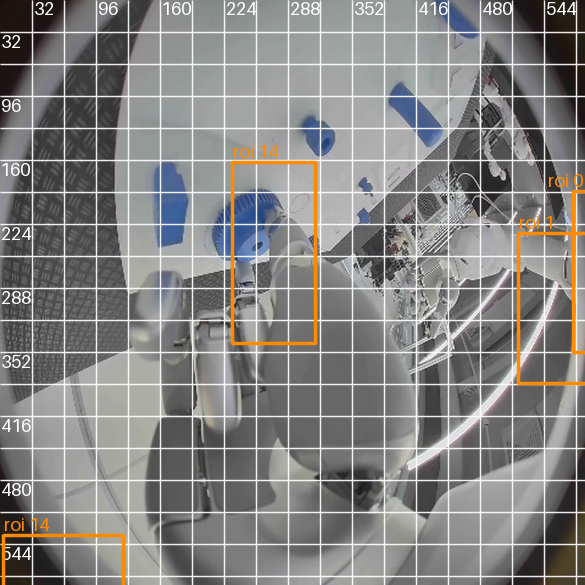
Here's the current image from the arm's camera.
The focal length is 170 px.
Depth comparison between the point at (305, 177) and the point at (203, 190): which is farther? The point at (305, 177)
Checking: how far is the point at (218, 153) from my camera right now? 7.0 cm
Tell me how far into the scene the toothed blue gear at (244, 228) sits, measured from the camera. 11.6 cm
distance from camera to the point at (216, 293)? 21.5 cm
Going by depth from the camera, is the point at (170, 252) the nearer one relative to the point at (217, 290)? Yes
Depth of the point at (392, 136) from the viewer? 12.9 cm
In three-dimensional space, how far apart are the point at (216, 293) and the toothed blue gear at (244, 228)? 12.4 cm
